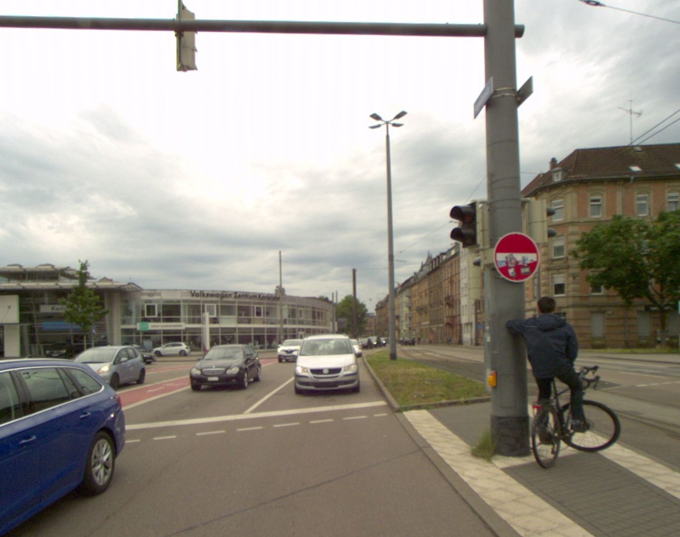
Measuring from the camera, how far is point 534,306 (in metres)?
50.5

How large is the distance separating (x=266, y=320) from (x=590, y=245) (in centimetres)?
3429

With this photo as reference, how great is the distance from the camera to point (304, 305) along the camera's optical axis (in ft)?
225

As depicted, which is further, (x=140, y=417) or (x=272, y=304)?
(x=272, y=304)

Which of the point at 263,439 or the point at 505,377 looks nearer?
the point at 263,439

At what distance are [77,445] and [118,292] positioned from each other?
165ft

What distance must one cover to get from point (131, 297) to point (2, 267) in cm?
1553

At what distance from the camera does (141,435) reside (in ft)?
26.1

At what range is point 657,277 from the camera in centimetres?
3861

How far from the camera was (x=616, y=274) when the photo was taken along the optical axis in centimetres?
3782

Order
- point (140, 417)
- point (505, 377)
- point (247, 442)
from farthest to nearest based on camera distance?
point (505, 377)
point (140, 417)
point (247, 442)

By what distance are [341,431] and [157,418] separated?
444 centimetres

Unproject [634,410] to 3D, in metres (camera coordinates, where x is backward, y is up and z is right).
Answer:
(-10.43, -3.00, 6.04)

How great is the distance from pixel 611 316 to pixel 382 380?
125 feet

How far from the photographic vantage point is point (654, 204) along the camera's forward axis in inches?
1894

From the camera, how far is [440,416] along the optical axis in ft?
30.2

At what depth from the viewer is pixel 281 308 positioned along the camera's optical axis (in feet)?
204

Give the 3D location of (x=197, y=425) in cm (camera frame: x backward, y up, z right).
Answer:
(-888, -308, -285)

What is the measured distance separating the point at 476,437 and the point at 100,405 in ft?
17.9

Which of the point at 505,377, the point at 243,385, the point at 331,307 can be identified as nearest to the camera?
the point at 243,385

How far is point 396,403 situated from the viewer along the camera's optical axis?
10.2 metres

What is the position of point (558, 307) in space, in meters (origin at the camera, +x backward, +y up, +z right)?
(-47.34, -3.87, 19.89)

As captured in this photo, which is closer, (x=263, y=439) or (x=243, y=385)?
(x=263, y=439)
